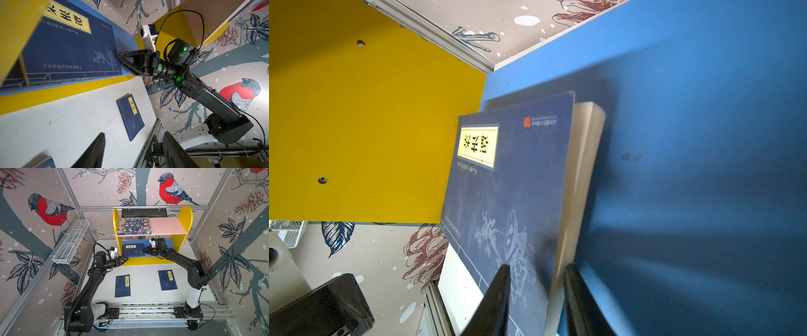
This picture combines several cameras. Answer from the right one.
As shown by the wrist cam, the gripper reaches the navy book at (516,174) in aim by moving up.
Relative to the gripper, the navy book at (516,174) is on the left.
